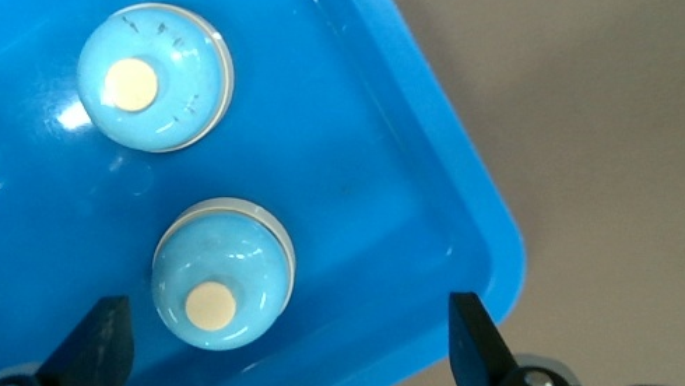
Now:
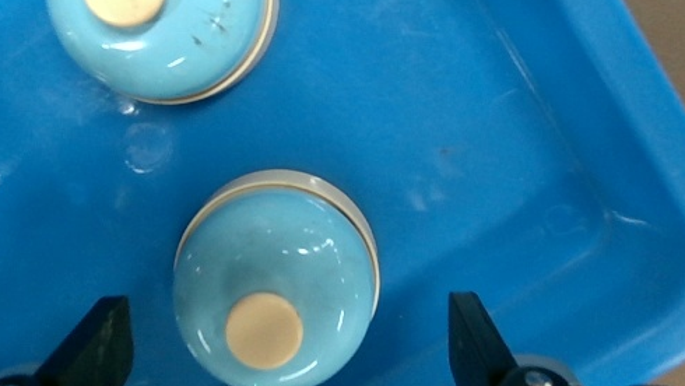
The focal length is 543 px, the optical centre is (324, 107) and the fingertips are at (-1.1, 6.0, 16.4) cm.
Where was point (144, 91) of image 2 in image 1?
[140, 146]
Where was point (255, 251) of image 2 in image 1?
[208, 254]
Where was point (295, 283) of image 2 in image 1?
[233, 276]
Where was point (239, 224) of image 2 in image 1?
[199, 236]
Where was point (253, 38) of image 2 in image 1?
[213, 112]
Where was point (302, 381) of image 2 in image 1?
[238, 340]
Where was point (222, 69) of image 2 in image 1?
[192, 132]
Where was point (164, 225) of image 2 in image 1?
[146, 233]
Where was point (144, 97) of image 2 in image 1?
[139, 148]
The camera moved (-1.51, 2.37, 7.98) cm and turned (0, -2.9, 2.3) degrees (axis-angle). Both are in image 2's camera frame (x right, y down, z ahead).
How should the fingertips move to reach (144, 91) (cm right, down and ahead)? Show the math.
In image 1: (140, 146)
Lens distortion: small
Without the rotation = (140, 146) rotated by (0, 2.9, -2.3) degrees = (172, 152)
Disparity in y = 152 - 91 = 61 px
Pixels from centre = 152 - 107 = 45 px
Depth = (focal length · move down - pixels from centre · move ahead) / disparity = (543 · 2.37 - 45 · 7.98) / 61 = (1286.91 - 359.1) / 61 = 927.81 / 61 = 15.2 cm
Right of the camera = (x - centre x) · depth / focal length = (144 - 324) · 15.2 / 543 = -5.0 cm
Down from the camera = (y - centre y) · depth / focal length = (91 - 107) · 15.2 / 543 = -0.4 cm
Offset = (right, down, depth) - fingertips = (-5.0, -0.4, 15.2) - (-1.1, 6.0, 16.4) = (-3.9, -6.4, -1.2) cm
Would the fingertips close on that exact spot? no
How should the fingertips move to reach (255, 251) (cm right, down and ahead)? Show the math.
In image 1: (208, 254)
Lens distortion: small, but there's too little parallax to triangulate reliably
Depth by eye ≈ 14.6 cm
Right of the camera = (x - centre x) · depth / focal length = (255 - 324) · 14.6 / 543 = -1.9 cm
Down from the camera = (y - centre y) · depth / focal length = (251 - 107) · 14.6 / 543 = 3.9 cm
Offset = (right, down, depth) - fingertips = (-1.9, 3.9, 14.6) - (-1.1, 6.0, 16.4) = (-0.8, -2.1, -1.8) cm
Would the fingertips close on that exact spot? no
